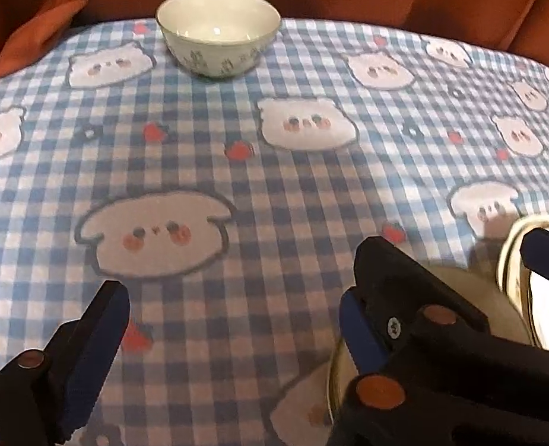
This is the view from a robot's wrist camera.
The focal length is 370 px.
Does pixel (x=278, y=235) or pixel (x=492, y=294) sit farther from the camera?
Pixel (x=278, y=235)
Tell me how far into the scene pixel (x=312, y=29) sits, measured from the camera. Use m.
Roughly 0.46m
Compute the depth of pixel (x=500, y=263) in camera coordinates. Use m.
Roughly 0.26m
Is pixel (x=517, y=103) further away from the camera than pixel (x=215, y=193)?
Yes
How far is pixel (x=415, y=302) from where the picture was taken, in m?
Roughly 0.09m
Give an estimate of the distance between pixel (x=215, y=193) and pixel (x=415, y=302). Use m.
Roughly 0.23m
